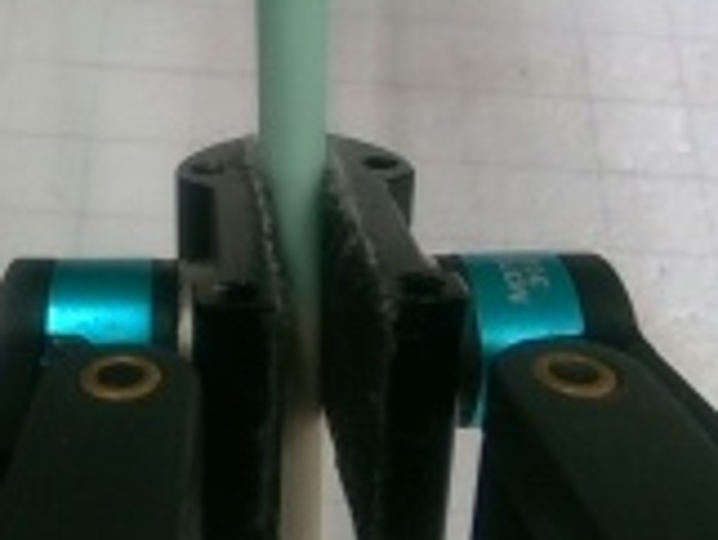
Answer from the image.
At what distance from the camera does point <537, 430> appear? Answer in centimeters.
6.9 cm
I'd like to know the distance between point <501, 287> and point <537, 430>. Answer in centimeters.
1.5 cm
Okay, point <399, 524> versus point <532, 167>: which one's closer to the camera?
Point <399, 524>
